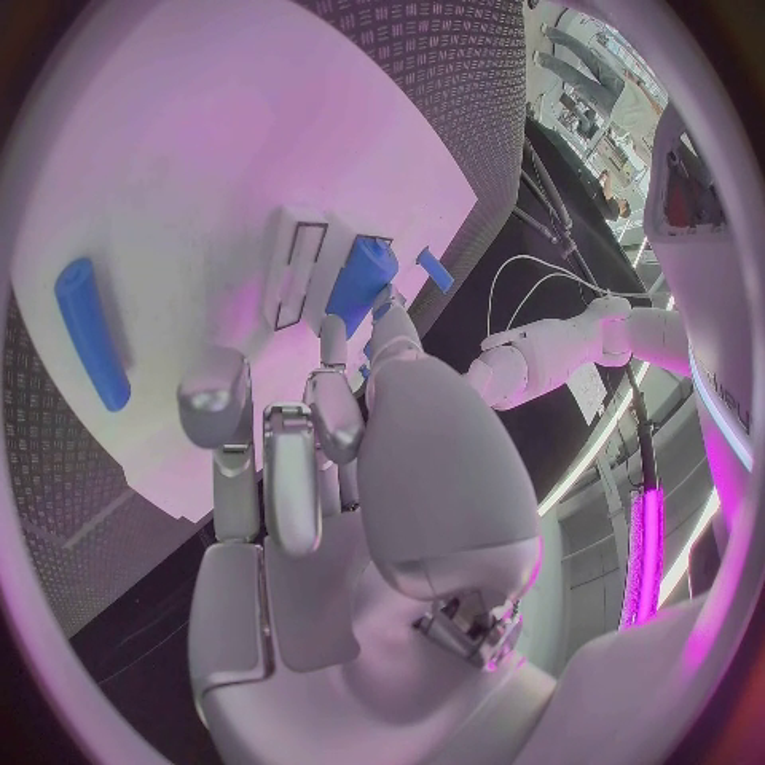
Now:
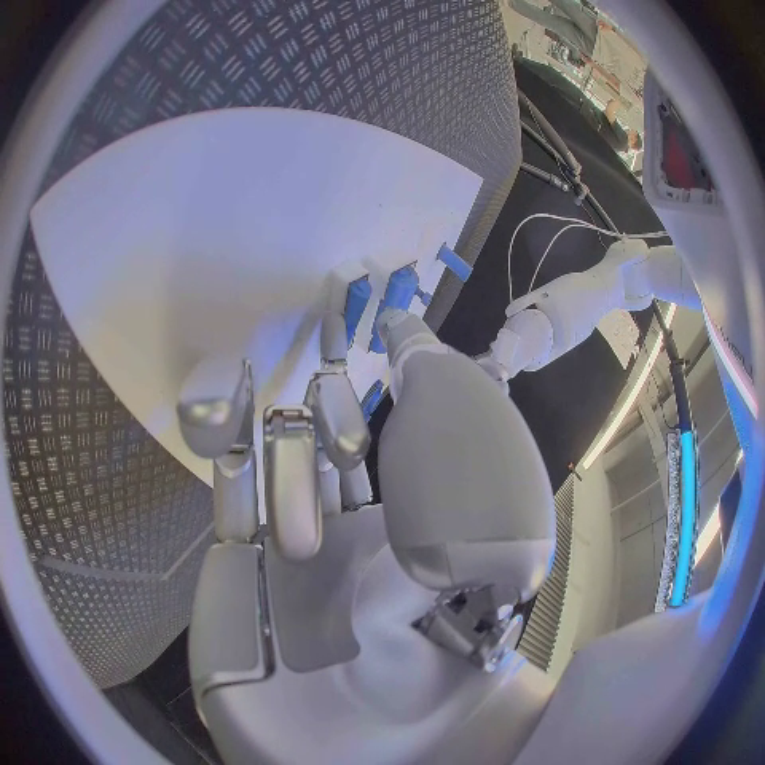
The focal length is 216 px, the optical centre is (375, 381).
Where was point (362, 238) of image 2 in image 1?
[329, 184]
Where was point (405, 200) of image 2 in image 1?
[390, 166]
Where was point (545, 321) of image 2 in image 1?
[521, 360]
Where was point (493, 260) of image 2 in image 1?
[473, 294]
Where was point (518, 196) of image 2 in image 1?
[508, 237]
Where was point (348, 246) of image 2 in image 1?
[309, 185]
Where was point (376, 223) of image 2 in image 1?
[350, 175]
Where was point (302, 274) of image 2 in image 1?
[241, 194]
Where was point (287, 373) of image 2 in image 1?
[211, 328]
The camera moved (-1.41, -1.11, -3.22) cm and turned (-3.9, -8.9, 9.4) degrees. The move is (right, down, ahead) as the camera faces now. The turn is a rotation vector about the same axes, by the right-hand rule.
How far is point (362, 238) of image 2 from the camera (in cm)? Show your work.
Same point in image 1: (329, 184)
Lens distortion: too large to triangulate
Depth: about 11.8 cm
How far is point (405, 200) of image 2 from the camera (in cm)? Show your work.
Same point in image 1: (390, 166)
Lens distortion: too large to triangulate
Depth: about 12.9 cm
